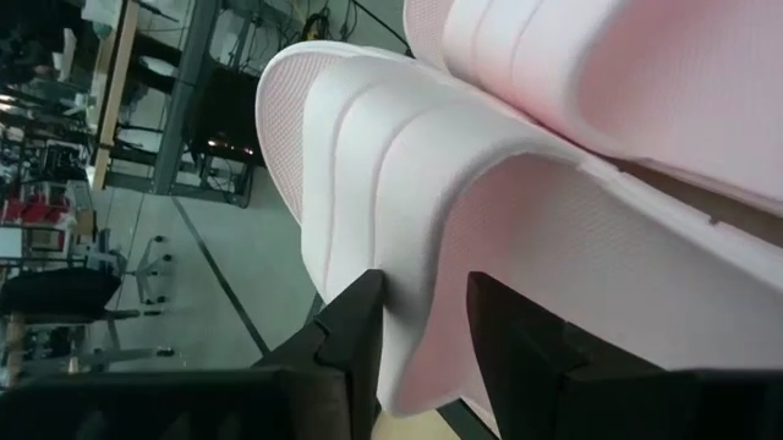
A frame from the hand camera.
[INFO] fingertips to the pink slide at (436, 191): 34 millimeters.
